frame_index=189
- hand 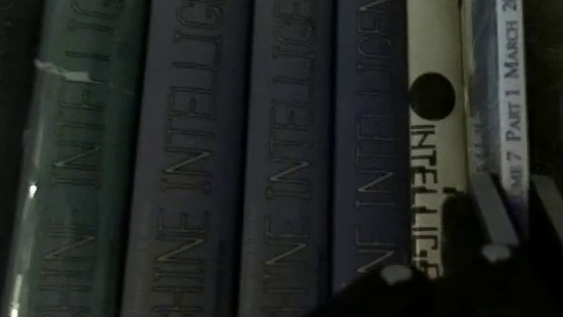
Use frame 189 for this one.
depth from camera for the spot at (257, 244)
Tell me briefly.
Around 300 mm.
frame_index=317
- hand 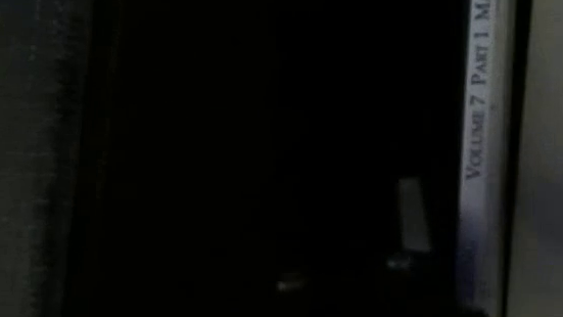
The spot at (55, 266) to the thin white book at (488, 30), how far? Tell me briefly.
approx 100 mm
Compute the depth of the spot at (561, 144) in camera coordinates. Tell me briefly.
Somewhere near 165 mm.
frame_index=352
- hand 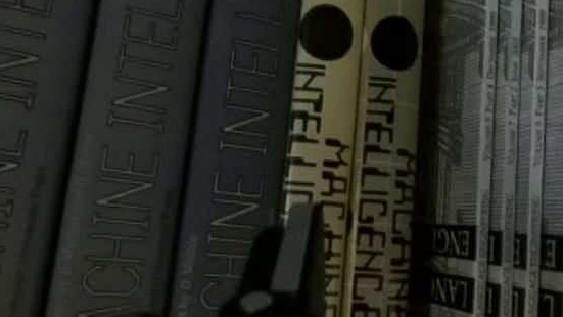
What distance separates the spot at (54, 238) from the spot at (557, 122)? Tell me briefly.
Around 189 mm.
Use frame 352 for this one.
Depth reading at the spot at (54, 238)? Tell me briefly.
It's 251 mm away.
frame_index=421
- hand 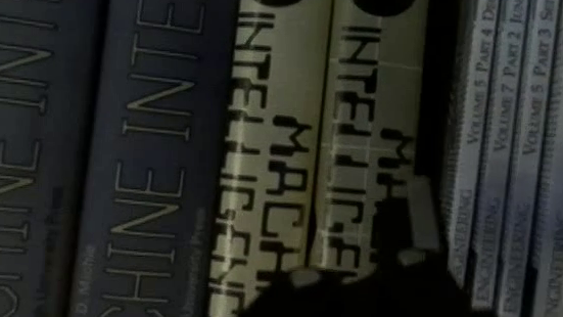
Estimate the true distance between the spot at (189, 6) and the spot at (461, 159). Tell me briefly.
About 91 mm apart.
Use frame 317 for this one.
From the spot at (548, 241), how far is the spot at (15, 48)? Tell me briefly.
About 127 mm apart.
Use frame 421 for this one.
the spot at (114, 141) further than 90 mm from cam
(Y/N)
Y.
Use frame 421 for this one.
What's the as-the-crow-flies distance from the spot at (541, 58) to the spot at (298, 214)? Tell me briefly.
Looks like 83 mm.
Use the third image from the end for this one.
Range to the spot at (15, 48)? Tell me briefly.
That's 153 mm.
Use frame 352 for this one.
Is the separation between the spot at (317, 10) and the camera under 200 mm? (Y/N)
N.
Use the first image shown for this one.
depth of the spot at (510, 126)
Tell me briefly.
About 151 mm.
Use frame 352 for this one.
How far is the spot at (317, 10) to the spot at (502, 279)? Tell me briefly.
Around 132 mm.
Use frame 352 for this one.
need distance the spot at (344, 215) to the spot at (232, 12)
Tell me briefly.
Approximately 92 mm.
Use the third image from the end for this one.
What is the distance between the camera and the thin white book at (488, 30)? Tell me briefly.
145 mm, roughly.
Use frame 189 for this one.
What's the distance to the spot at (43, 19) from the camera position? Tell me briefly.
Roughly 301 mm.
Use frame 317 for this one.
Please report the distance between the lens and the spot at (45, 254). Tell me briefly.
It's roughly 144 mm from the lens.
